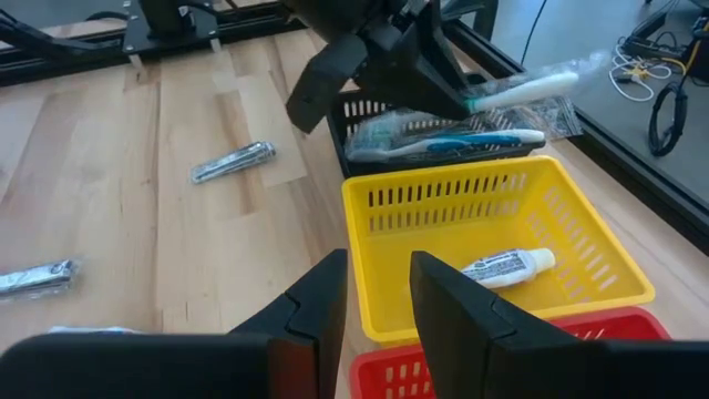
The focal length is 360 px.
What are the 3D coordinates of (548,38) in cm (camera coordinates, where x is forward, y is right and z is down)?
(225.5, 124.5, -103.3)

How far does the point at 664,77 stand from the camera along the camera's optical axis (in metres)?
1.86

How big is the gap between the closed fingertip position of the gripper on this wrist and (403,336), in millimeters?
81

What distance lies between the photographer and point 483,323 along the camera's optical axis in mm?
63

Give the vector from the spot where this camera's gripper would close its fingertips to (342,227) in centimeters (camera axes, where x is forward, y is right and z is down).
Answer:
(17.9, -1.8, 0.3)

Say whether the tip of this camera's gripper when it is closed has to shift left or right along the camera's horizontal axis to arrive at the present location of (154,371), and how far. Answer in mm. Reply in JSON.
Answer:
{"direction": "left", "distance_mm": 29}

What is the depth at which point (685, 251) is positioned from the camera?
0.859 ft

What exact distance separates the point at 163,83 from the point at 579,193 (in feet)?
1.52

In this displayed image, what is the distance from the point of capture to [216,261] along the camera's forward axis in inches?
10.70

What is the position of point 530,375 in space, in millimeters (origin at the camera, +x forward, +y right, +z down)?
(48, 24, 24)

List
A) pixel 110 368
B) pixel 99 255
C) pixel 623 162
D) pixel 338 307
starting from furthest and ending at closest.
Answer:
pixel 623 162, pixel 99 255, pixel 338 307, pixel 110 368

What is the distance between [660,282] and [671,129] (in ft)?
5.66

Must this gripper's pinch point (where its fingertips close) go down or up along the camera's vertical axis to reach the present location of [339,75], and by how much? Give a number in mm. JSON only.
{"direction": "up", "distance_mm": 80}

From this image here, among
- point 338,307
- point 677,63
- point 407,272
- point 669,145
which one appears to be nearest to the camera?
point 338,307

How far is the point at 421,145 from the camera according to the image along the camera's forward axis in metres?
0.30

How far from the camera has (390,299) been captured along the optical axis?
244 mm

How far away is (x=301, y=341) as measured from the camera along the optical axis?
0.182 feet

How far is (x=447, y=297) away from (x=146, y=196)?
318 mm

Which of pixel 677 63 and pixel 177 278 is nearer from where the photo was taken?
pixel 177 278

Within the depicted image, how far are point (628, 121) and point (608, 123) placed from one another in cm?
9.6

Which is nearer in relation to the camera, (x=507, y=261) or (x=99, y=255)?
(x=507, y=261)

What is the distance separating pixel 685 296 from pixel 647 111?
1972 mm

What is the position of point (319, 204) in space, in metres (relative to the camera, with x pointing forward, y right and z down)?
(0.305, -0.028, 0.003)

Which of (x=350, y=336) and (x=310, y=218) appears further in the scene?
(x=310, y=218)

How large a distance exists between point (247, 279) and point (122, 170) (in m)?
0.19

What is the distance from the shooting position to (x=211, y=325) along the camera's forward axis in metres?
0.24

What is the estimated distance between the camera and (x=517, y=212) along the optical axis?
278mm
